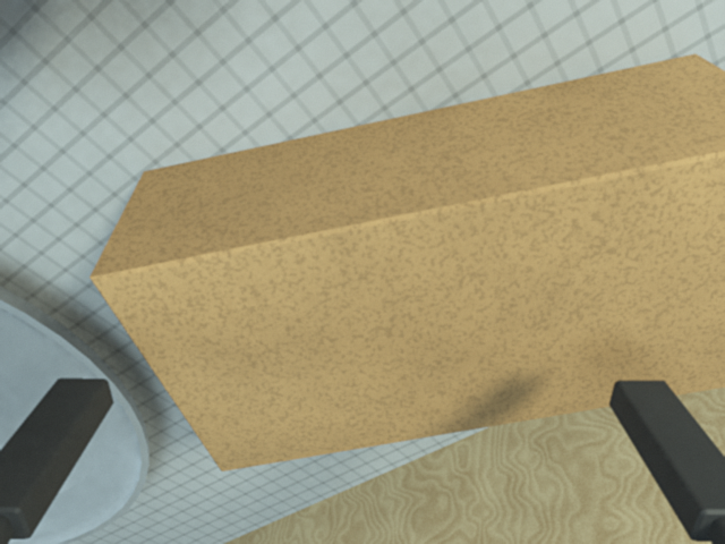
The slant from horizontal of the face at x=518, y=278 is 0°.
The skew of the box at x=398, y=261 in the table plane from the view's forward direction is 83°.
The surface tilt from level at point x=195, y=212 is 90°.
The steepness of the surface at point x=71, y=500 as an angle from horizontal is 20°.
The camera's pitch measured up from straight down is 39°.
